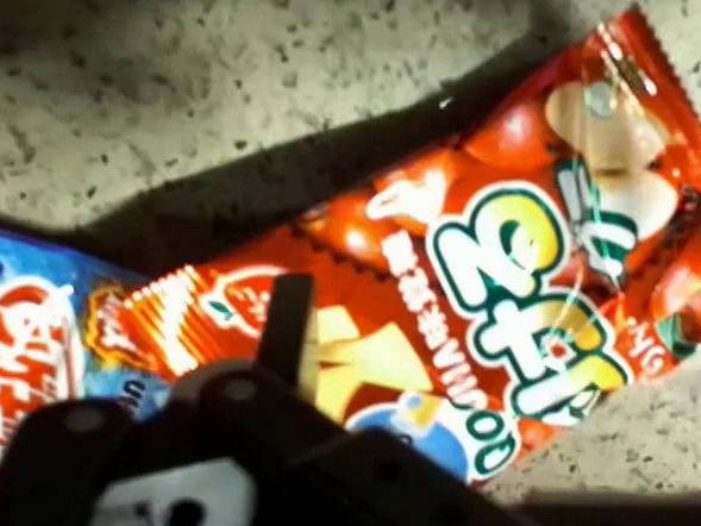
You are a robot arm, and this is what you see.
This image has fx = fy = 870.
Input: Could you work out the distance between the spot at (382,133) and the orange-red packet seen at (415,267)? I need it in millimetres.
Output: 33 mm
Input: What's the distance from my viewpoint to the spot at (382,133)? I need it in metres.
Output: 0.203 m
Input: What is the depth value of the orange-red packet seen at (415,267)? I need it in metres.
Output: 0.194 m
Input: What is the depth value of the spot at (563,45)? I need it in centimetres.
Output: 19.8 cm
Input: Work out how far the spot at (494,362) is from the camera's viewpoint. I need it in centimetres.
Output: 19.9 cm
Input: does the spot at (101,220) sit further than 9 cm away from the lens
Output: yes
